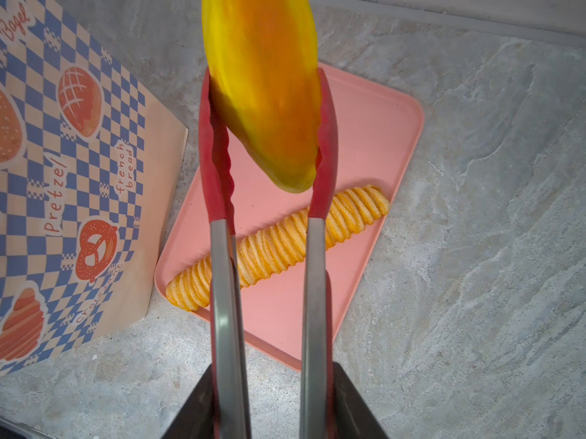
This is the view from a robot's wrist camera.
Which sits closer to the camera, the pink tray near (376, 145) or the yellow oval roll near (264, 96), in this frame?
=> The yellow oval roll is the nearer one.
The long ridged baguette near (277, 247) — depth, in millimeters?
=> Maybe 323 mm.
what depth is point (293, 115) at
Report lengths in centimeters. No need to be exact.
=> Close to 11 cm.
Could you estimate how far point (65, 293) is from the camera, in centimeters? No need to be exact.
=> 19 cm from the camera.
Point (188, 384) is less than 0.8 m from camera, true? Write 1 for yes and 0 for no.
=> 1
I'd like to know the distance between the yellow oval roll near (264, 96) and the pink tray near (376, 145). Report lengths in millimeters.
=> About 288 mm.
